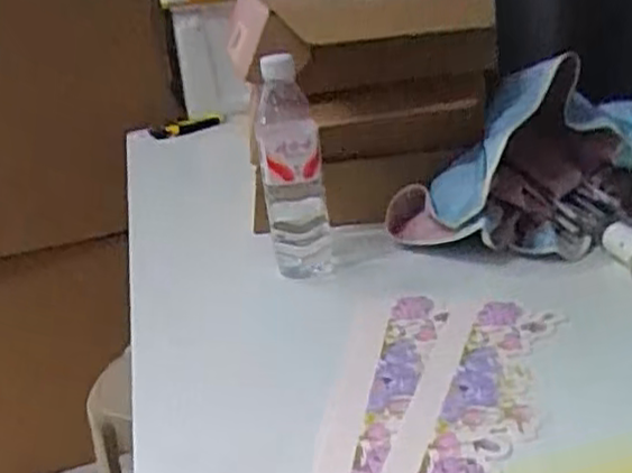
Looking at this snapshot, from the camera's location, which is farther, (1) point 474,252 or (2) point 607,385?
(1) point 474,252

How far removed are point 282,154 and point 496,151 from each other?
0.692ft

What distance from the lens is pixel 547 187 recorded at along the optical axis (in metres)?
0.812

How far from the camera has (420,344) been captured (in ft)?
2.171

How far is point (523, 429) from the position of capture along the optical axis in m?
0.543

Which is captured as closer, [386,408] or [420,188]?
[386,408]

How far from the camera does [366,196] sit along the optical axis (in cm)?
101.7

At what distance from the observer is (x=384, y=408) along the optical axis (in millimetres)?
584

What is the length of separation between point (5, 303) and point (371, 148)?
2.832 ft

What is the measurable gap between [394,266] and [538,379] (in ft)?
0.949

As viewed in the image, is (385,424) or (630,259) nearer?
(385,424)

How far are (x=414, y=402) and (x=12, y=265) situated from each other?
1079 millimetres

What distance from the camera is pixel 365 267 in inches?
33.65

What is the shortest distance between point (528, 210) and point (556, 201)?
0.031 meters

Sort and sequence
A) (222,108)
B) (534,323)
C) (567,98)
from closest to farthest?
(534,323)
(567,98)
(222,108)

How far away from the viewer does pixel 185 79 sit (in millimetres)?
1702

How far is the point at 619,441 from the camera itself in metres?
0.517

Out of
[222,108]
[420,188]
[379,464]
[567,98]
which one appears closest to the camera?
[379,464]

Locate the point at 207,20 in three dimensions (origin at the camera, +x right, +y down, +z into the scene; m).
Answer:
(-0.185, -0.369, 1.350)

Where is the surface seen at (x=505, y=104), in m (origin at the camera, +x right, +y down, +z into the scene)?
(0.196, -0.136, 0.805)

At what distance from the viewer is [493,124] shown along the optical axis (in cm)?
79.9

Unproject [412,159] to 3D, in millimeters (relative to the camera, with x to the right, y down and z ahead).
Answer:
(119, -94, 961)

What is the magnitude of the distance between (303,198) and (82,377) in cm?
91.8
